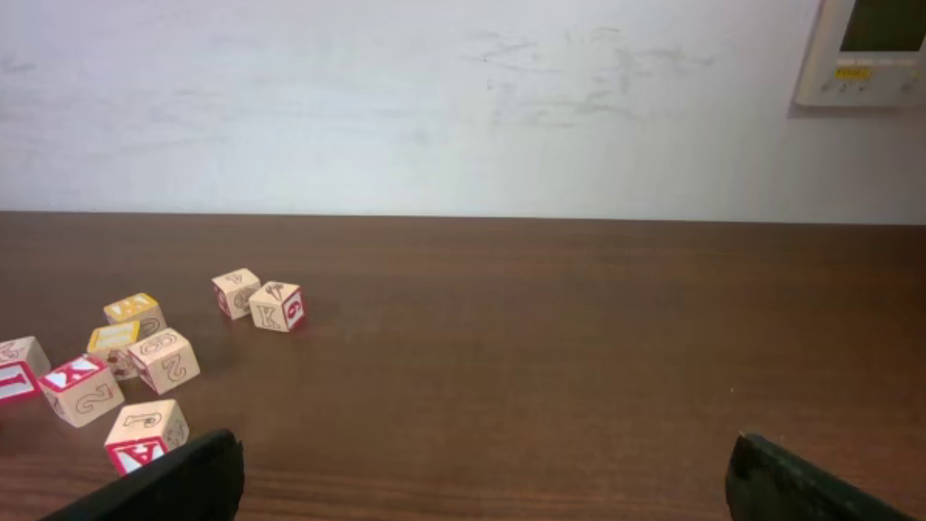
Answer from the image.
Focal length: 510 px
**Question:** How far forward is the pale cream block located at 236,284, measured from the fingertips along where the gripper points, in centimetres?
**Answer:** 31.2

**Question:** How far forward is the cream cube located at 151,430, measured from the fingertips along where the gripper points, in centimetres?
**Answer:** 14.8

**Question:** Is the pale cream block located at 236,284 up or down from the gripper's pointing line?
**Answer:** down

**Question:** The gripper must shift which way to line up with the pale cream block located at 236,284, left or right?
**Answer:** left

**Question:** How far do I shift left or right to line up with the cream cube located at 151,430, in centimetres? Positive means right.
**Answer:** -19.0

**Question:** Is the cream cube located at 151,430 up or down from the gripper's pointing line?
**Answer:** down

